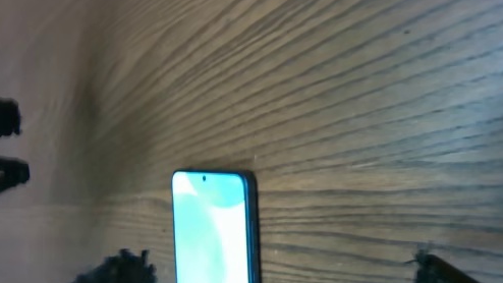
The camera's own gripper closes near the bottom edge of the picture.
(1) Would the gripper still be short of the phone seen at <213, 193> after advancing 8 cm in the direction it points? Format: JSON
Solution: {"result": true}
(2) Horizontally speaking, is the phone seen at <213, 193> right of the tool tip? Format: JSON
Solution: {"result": false}
